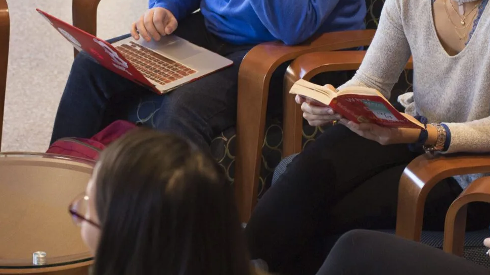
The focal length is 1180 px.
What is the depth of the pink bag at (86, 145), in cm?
252.7
